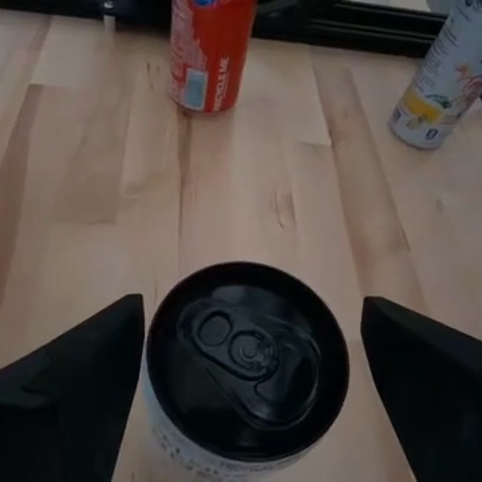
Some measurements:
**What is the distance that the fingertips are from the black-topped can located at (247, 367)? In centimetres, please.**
My estimate: 1.6 centimetres.

